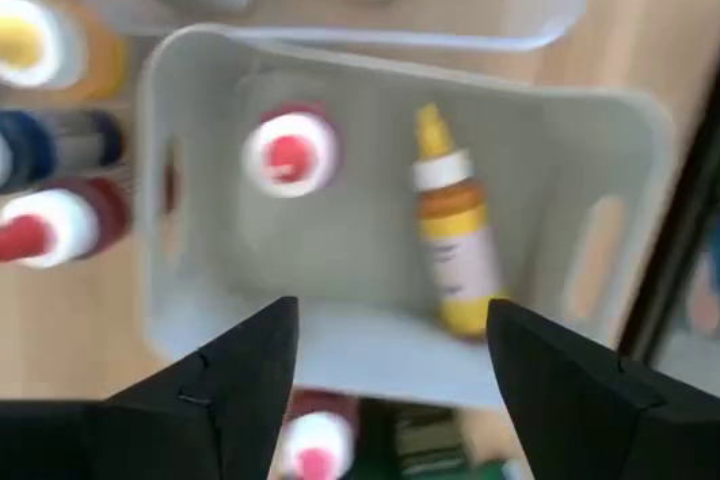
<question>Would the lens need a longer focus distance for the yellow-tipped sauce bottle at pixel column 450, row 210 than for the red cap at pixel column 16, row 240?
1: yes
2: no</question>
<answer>1</answer>
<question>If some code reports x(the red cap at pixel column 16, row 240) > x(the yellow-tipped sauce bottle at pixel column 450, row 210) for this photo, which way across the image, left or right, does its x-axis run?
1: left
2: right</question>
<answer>1</answer>
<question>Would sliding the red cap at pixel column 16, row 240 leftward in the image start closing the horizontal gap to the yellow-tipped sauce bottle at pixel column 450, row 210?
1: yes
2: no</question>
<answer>2</answer>
